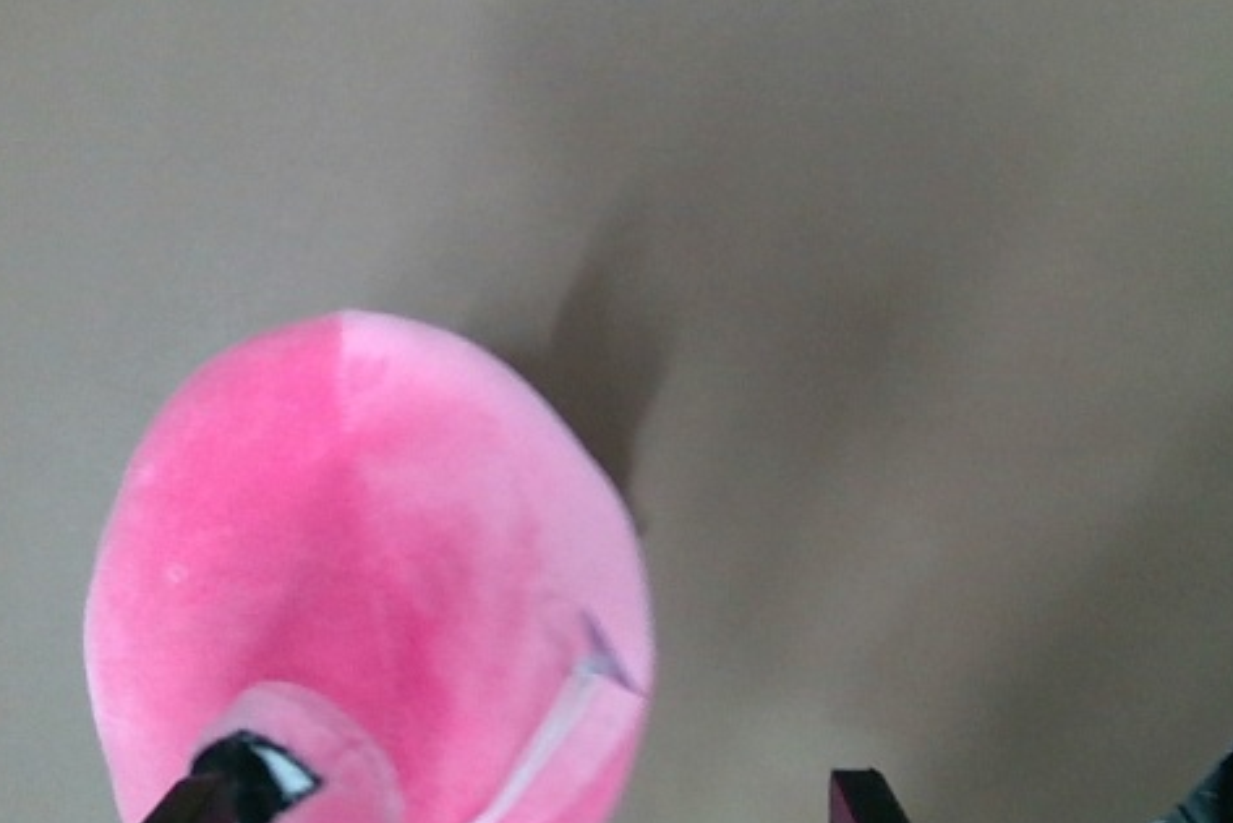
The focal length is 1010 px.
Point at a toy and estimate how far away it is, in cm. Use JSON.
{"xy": [372, 602], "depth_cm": 18.9}
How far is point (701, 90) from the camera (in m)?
0.540
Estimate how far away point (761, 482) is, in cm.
66.5
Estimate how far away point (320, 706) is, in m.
0.180
